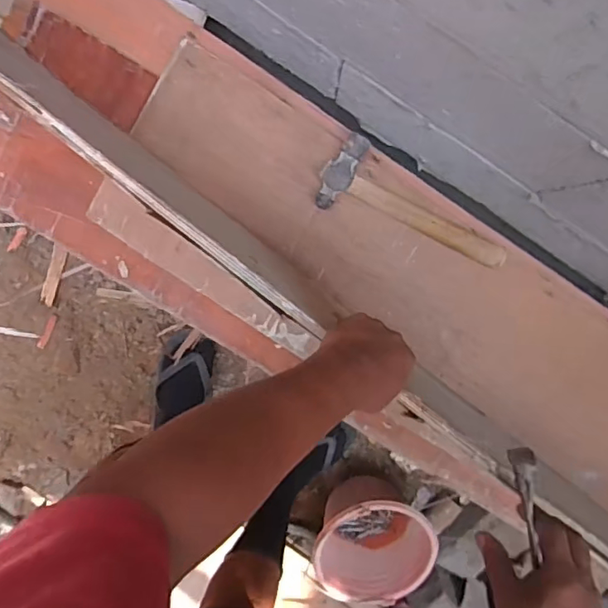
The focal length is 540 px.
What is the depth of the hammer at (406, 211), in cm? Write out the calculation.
Opposite edges: (342, 143), (499, 267)
Real span parallel to the image plane ≈ 28.8 cm
Span in the image = sqrt((499 - 342)^2 + (267 - 143)^2) = 200 px
Distance from the camera = focal length * real span / span in the image = 540 * 28.8 / 200 = 77.8 cm
